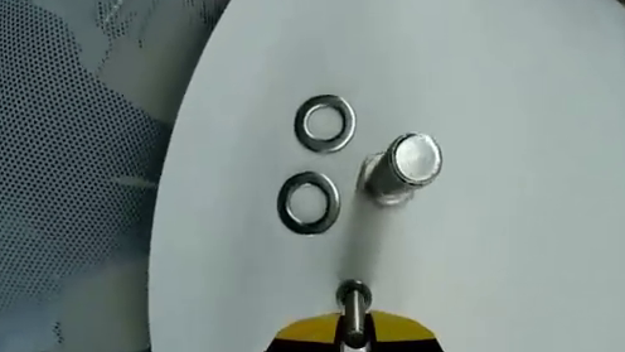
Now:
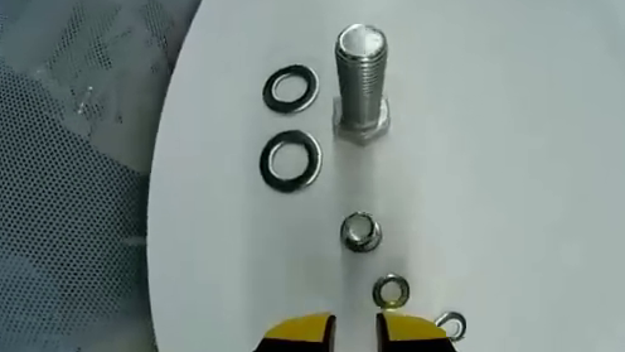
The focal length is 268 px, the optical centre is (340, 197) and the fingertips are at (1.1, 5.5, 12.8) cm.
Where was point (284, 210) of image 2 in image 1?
[291, 248]
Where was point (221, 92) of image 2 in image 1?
[250, 100]
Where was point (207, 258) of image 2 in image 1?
[209, 267]
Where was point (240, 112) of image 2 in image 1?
[267, 132]
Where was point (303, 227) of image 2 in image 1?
[305, 269]
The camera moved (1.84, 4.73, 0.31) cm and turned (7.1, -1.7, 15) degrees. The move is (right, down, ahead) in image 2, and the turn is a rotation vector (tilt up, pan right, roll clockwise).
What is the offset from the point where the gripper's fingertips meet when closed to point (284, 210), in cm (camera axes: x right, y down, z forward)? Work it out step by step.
Match in image 1: (291, 248)
Lens distortion: small
Corrected for the turn = (291, 248) rotated by (-7.1, 1.7, -15) degrees = (317, 293)
Disparity in y = 293 - 210 = 83 px
Pixels from centre = 293 - 197 = 96 px
Depth = (focal length · move down - pixels from centre · move ahead) / disparity = (268 · 4.73 - 96 · 0.31) / 83 = (1267.64 - 29.76) / 83 = 1237.88 / 83 = 14.9 cm
Right of the camera = (x - centre x) · depth / focal length = (284 - 340) · 14.9 / 268 = -3.1 cm
Down from the camera = (y - centre y) · depth / focal length = (210 - 197) · 14.9 / 268 = 0.7 cm
Offset = (right, down, depth) - fingertips = (-3.1, 0.7, 14.9) - (1.1, 5.5, 12.8) = (-4.2, -4.8, 2.1) cm
Would the fingertips close on that exact spot? no
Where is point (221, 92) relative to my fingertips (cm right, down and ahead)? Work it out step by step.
Match in image 1: (250, 100)
Lens distortion: too large to triangulate
Depth by eye ≈ 16.4 cm
Right of the camera ≈ -8.3 cm
Down from the camera ≈ -7.3 cm
Offset = (right, down, depth) - fingertips = (-8.3, -7.3, 16.4) - (1.1, 5.5, 12.8) = (-9.4, -12.8, 3.6) cm
Would the fingertips close on that exact spot? no
